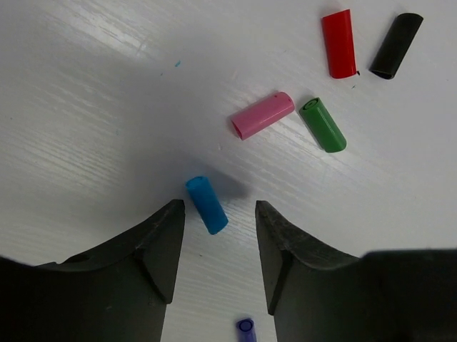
the pink cap seen at x=255, y=117 broader than 0.024 metres
Reply YES or NO. NO
I need the width of the green cap seen at x=315, y=114. (Unit: m) From the image, the width of the green cap seen at x=315, y=114 is estimated at 0.012 metres.
How far apart are the green cap seen at x=315, y=114 and the pink cap seen at x=255, y=117 in real space, point to point (m)? A string stretched from the green cap seen at x=315, y=114 to the pink cap seen at x=255, y=117 would measure 0.032 metres.
Give the true size of the green cap seen at x=315, y=114 along its longest axis. (Unit: m) Based on the photo, the length of the green cap seen at x=315, y=114 is estimated at 0.031 metres.
How long is the pink cap seen at x=255, y=117, as best you can tell (m)? The overall length of the pink cap seen at x=255, y=117 works out to 0.031 metres.
